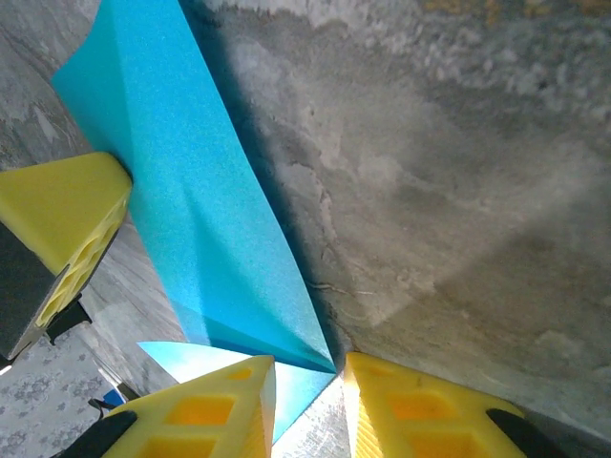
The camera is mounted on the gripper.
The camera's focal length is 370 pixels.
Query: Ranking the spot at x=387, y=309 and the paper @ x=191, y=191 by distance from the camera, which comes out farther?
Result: the paper @ x=191, y=191
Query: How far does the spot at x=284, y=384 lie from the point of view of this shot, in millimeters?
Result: about 122 mm
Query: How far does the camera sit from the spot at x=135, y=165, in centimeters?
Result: about 12.3 cm
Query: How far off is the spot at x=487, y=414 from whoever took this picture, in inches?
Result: about 2.4 in
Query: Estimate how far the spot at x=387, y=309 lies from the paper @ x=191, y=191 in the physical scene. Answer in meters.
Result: about 0.063 m
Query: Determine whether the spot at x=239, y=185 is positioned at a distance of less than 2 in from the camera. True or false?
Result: false
